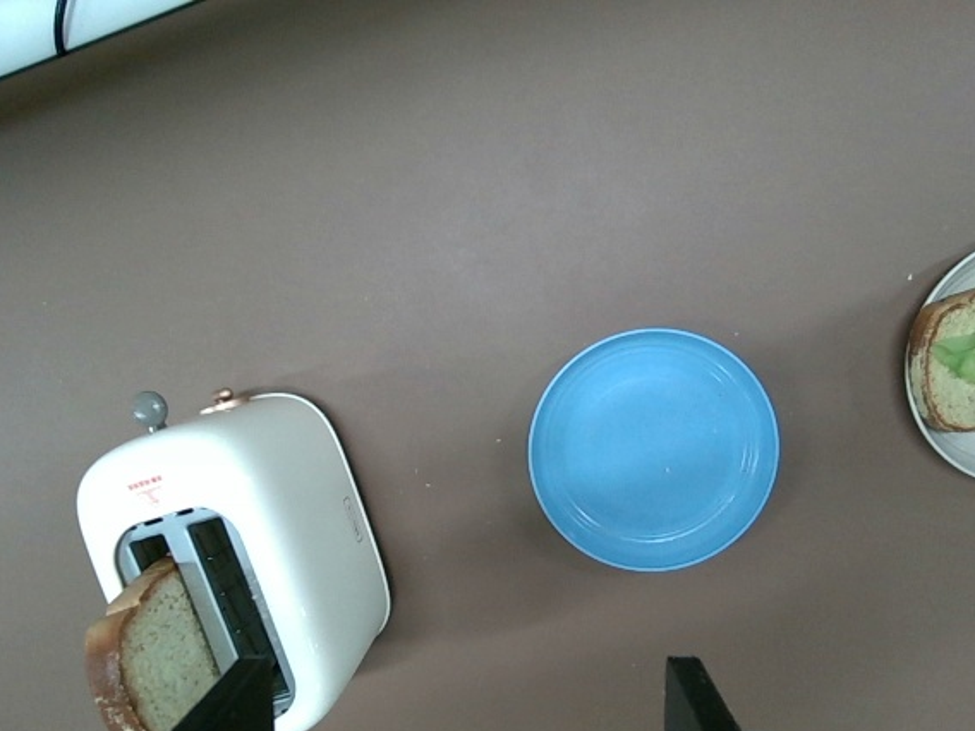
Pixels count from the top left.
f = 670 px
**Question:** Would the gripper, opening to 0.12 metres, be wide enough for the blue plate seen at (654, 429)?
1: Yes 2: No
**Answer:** 2

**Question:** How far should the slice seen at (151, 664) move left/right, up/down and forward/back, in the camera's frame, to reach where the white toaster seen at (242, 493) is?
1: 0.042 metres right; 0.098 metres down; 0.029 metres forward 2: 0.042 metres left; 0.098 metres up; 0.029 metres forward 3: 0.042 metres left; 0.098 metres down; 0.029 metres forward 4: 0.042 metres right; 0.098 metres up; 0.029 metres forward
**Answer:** 4

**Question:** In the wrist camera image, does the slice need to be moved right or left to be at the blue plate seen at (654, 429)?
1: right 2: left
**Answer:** 1

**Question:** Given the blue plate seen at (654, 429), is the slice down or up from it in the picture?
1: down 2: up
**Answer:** 1

